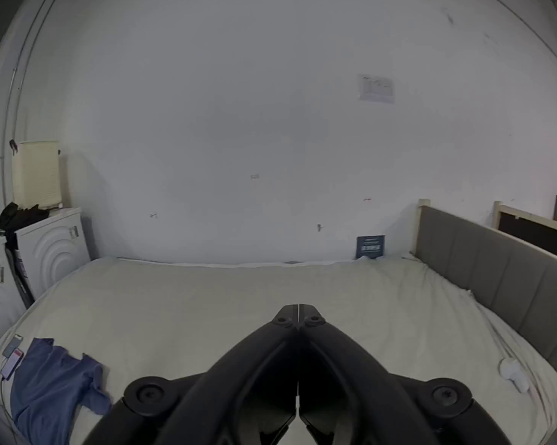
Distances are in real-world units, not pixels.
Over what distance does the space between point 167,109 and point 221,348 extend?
1.21 m

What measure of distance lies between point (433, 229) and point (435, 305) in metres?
0.46

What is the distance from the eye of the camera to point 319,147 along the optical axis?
1.07 metres

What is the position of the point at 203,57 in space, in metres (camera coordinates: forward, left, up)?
(0.949, 0.455, 0.930)

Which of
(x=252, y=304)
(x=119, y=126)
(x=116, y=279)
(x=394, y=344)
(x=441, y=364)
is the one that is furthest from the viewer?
(x=119, y=126)

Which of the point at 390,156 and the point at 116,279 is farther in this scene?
the point at 390,156

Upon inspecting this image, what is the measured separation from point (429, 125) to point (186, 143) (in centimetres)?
144.4

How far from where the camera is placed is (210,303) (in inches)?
30.89

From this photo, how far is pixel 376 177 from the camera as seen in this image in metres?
1.10

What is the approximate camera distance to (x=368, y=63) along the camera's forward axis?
3.075 ft

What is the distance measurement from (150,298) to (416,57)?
195.7 centimetres

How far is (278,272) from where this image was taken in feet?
3.42

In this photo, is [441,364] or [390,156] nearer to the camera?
[441,364]

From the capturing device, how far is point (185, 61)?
95.4 centimetres

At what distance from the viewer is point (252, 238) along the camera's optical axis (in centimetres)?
120.3

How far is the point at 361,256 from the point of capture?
1.21 m

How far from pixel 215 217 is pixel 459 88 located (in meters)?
1.83

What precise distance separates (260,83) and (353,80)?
517mm

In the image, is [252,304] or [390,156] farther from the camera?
[390,156]

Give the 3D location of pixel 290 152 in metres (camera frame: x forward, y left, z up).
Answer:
(1.086, -0.059, 0.363)

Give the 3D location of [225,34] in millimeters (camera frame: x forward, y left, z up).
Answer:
(908, 340, 1076)

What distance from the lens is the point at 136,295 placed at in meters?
0.79

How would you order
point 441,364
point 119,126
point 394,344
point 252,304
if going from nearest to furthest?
point 441,364, point 394,344, point 252,304, point 119,126
